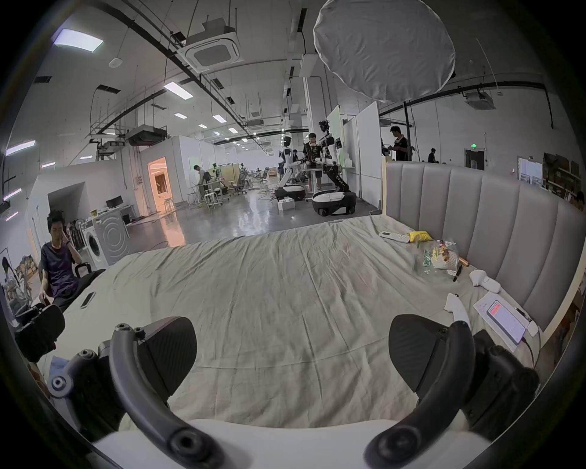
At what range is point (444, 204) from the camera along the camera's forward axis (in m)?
0.54

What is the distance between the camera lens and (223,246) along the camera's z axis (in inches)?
34.43

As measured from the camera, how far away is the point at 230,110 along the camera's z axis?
19.737 ft

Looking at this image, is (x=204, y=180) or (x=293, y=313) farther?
(x=204, y=180)

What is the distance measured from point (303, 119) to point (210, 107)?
3940 mm

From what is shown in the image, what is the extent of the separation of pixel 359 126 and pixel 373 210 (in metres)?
1.63

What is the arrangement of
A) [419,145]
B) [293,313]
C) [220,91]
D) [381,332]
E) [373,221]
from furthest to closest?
[419,145] → [220,91] → [373,221] → [293,313] → [381,332]

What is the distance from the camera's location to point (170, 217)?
4.68 metres

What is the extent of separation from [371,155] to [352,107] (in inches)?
181.74

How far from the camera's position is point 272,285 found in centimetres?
54.9

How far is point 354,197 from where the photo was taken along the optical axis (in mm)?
2595

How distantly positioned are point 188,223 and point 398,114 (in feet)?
32.58

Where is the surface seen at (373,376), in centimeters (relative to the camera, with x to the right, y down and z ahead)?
(15.3, 27.1, 23.4)

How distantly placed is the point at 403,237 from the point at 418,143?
799.1 cm

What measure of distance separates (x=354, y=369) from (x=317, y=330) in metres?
0.13

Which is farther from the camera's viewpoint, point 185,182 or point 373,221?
point 185,182

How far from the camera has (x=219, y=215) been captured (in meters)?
4.03

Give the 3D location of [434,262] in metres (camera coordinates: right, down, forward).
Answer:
(0.507, 0.100, 0.480)

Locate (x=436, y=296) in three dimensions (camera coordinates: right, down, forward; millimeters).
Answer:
(415, 179, 368)

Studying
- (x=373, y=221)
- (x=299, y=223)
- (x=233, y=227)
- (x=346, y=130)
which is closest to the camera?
(x=373, y=221)

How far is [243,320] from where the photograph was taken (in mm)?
414

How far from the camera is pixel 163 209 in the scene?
5.83 m

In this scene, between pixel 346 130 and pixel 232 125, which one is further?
pixel 232 125
